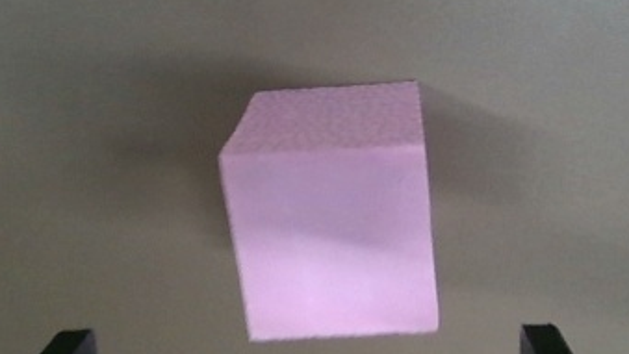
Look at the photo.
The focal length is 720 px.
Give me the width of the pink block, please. Approximately 5.9 centimetres.
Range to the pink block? Approximately 20.7 centimetres.
